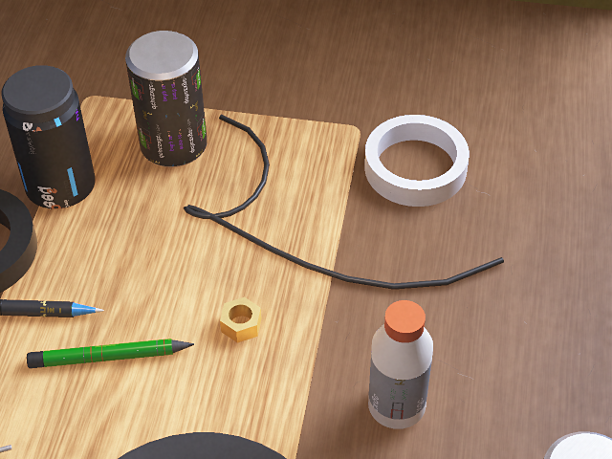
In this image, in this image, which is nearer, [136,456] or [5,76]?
[136,456]

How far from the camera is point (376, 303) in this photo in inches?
41.62

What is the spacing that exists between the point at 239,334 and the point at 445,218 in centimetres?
23.4

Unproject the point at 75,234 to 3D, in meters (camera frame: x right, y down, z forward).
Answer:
(-0.213, 0.005, 1.108)

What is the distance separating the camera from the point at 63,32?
1293 millimetres

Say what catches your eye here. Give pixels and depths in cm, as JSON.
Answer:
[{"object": "bottle", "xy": [400, 366], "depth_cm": 90.9}, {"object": "marker", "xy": [44, 308], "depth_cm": 103.8}]

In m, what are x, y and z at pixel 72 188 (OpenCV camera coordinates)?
(-0.216, -0.038, 1.107)

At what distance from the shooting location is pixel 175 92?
1.08 metres

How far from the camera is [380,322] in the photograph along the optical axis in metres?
1.04

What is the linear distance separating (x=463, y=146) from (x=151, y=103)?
0.30 metres

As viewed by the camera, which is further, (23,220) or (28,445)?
(23,220)

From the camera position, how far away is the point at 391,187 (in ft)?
3.67

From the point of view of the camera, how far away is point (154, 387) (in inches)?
39.39

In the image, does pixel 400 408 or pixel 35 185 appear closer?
pixel 400 408

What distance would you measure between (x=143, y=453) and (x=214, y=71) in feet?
1.52

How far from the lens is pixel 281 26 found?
129.7 centimetres

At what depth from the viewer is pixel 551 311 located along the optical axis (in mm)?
1050

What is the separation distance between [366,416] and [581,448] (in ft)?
0.69
